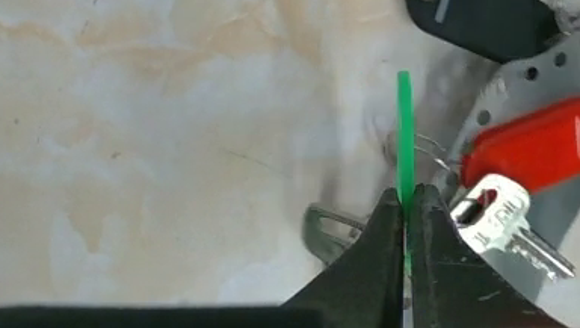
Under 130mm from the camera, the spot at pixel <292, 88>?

No

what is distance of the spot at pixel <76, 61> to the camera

About 177mm

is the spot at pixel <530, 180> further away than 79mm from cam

Yes

